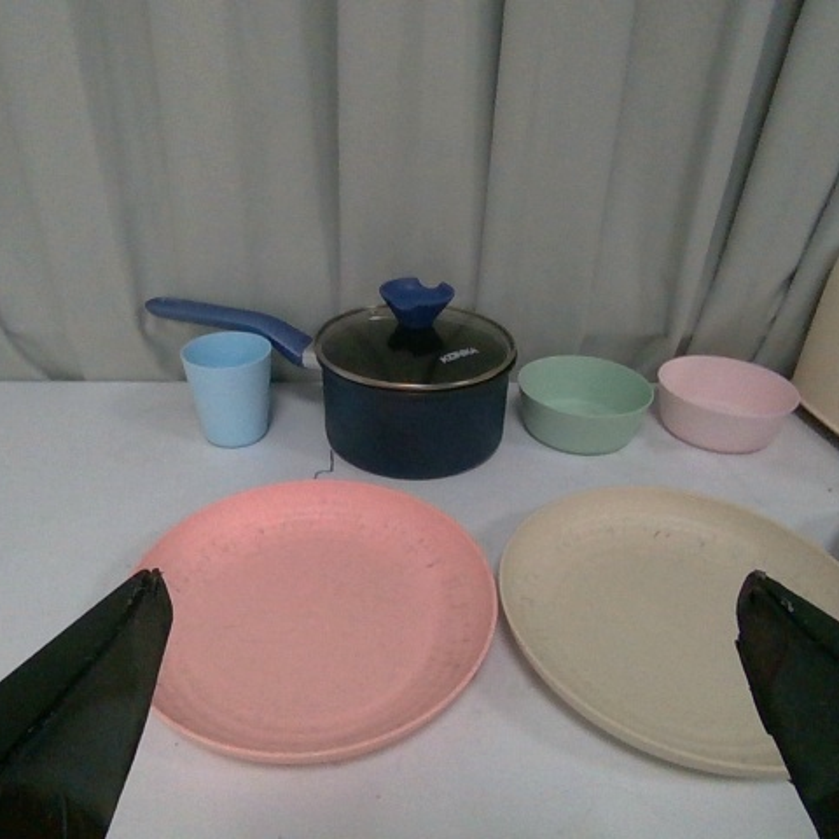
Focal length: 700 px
- Judging by depth from the camera, is the beige plate near (623, 581) closer or farther than the pink bowl near (703, 385)?
- closer
- Which side is the beige plate near (623, 581) on compared to the pink plate near (334, 602) in the image, right or left?
- right
- Would the green bowl near (572, 388) turn out narrow enough for fingers spreading to 20 centimeters?
- yes
- The green bowl near (572, 388) doesn't move, so does the beige plate near (623, 581) have to travel farther from the camera or closer to the camera to get to it?
- farther
- left or right: which way does the pink bowl near (703, 385) go to reach the pink plate near (334, 602)?
- left
- Which direction, right or left, would a robot push the green bowl near (572, 388) to get it to the pink bowl near (703, 385)?
- right
- If the green bowl near (572, 388) is the reference, is the pink plate near (334, 602) farther from the camera or closer?
- closer
